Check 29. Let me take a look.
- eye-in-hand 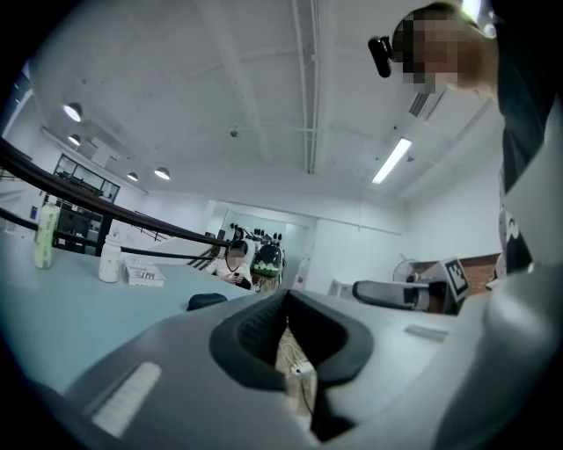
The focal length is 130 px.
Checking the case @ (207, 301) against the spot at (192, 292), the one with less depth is the case @ (207, 301).
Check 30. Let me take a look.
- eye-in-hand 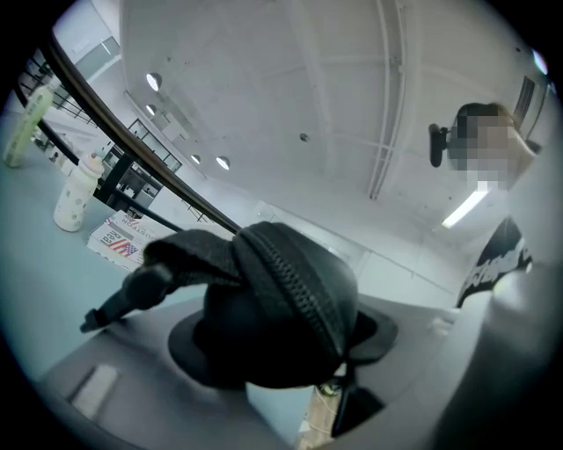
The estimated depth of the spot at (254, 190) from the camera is 438 cm.
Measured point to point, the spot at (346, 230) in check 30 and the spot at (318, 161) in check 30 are 200 cm apart.
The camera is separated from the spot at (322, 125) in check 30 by 236 cm.
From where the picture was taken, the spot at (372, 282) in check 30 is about 240 cm away.
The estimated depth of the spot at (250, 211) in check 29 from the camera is 532 cm.
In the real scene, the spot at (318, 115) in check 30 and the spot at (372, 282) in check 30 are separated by 366 cm, point to point.
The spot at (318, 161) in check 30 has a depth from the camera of 337 cm.
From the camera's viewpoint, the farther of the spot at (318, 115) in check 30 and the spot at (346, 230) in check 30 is the spot at (346, 230) in check 30.
